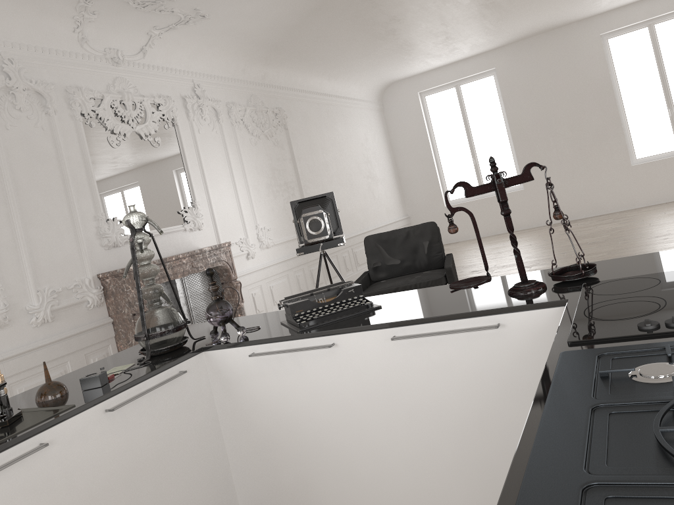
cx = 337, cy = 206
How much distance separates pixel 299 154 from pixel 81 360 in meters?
5.13

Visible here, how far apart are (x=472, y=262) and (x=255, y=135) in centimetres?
392

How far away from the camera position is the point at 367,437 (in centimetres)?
212

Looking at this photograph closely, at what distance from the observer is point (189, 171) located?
7000 mm

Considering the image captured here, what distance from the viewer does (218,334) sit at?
254 cm

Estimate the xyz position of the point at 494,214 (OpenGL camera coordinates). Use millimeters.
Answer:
(3387, -173, -12501)

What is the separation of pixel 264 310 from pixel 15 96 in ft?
13.1

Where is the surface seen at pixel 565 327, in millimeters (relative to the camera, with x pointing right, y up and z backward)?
(583, -310, -1487)

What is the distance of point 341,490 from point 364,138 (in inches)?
402

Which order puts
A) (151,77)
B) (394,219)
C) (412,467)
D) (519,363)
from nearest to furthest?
(519,363) < (412,467) < (151,77) < (394,219)

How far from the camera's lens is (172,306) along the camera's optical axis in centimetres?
649

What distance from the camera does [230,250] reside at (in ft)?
21.9

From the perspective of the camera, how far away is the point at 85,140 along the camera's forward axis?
226 inches

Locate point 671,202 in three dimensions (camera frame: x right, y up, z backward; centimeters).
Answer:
(628, 7, -1092)

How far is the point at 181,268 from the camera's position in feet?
19.4

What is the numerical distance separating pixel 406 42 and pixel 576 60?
3.89 meters

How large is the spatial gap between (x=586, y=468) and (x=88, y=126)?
591 cm

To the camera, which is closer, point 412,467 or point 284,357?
point 412,467

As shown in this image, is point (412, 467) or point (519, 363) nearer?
point (519, 363)

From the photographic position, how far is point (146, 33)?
6566 mm

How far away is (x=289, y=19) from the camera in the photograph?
24.3 ft

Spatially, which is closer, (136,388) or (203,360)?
(136,388)

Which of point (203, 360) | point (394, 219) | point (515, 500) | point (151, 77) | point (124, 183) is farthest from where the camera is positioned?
point (394, 219)
